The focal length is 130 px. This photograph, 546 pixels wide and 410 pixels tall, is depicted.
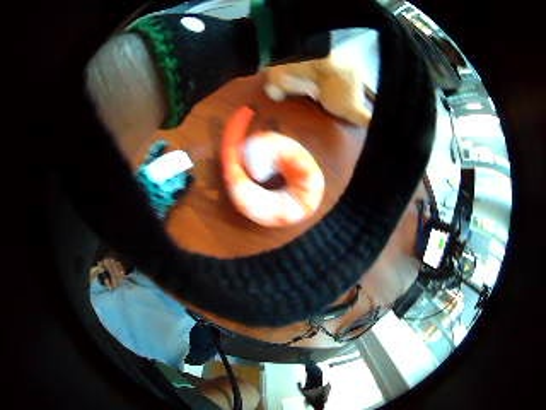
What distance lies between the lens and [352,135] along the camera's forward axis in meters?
0.18

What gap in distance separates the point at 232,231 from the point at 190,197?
0.09 meters

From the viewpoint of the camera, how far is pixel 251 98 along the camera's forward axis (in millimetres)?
167

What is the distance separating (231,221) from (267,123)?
156mm

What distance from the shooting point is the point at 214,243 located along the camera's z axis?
192mm

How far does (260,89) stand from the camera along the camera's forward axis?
6.51 inches

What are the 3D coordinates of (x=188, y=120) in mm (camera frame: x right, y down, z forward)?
(-148, -129, 166)

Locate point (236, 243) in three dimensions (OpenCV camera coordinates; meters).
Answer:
(-0.065, 0.073, 0.194)

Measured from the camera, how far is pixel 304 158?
0.514 ft

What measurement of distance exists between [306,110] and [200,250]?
0.944ft

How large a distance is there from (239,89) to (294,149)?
0.14 m

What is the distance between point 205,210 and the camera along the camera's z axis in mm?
184

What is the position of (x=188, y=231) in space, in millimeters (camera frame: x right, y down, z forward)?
(-149, 57, 186)

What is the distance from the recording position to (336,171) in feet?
0.62

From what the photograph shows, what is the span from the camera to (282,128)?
6.93 inches

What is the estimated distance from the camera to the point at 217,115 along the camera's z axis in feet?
0.55

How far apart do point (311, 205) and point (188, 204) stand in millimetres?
186

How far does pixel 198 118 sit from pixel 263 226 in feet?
0.67
